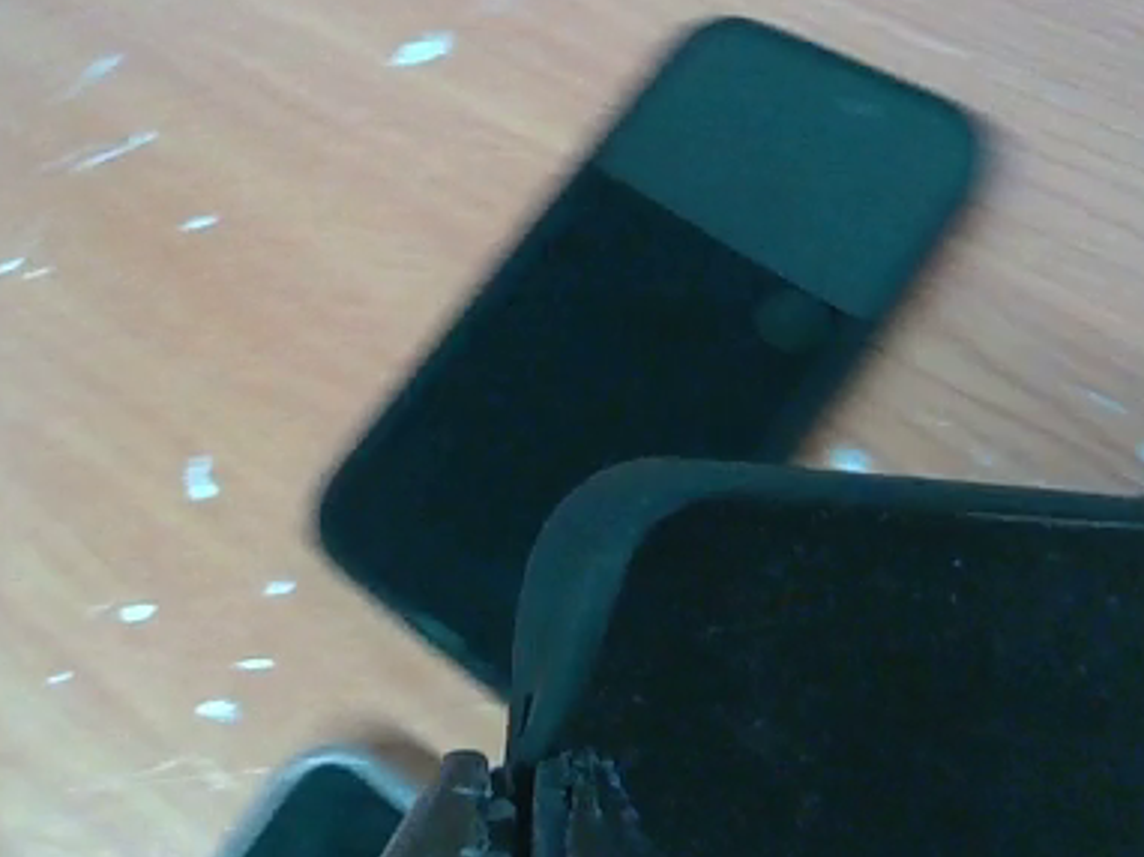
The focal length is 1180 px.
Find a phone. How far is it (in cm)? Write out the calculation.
Pixel: (681, 310)
Edges: (425, 633), (876, 69)
Span in the image = sqrt((876 - 425)**2 + (633 - 69)**2) = 722 px
Physical span ~ 15.0 cm
Distance = focal length * physical span / span in the image = 1180 * 15.0 / 722 = 24.5 cm
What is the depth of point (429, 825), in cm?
7.8
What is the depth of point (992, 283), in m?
0.234
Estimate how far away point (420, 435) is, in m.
0.241
